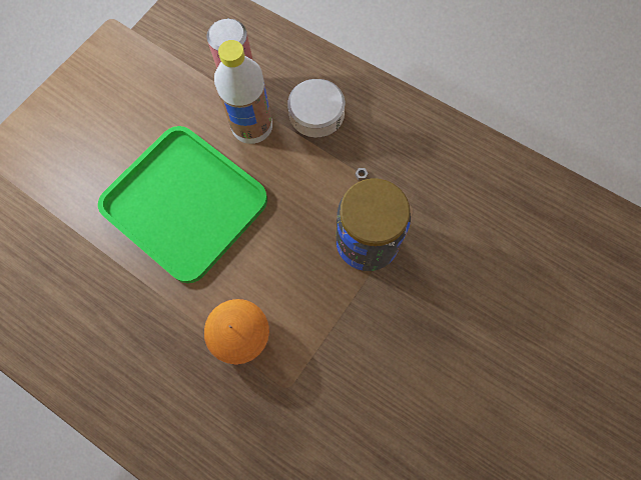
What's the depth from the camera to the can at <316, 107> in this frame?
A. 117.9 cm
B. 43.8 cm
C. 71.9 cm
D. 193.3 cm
C. 71.9 cm

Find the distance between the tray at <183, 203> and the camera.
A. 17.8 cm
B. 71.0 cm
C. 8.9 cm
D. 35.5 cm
B. 71.0 cm

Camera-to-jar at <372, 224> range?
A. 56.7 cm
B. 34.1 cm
A. 56.7 cm

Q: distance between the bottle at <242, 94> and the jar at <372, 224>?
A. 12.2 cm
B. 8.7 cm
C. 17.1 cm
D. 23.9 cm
D. 23.9 cm

